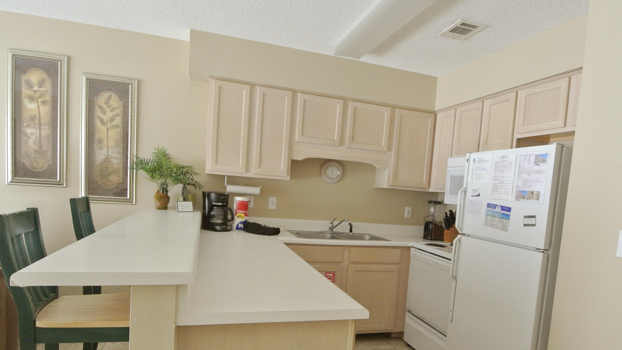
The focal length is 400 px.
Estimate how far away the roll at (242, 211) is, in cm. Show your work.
Opposite edges: (241, 196), (240, 230)
Physical size ≈ 29.4 cm
Size in pixels = √((241 − 240)² + (230 − 196)²) = 34 px
Depth = focal length × physical size ÷ size in pixels = 400 × 29.4 ÷ 34 = 345.9 cm
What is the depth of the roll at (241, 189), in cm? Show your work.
Opposite edges: (226, 189), (260, 191)
Physical size ≈ 29.5 cm
Size in pixels = √((260 − 226)² + (191 − 189)²) = 34 px
Depth = focal length × physical size ÷ size in pixels = 400 × 29.5 ÷ 34 = 347.1 cm
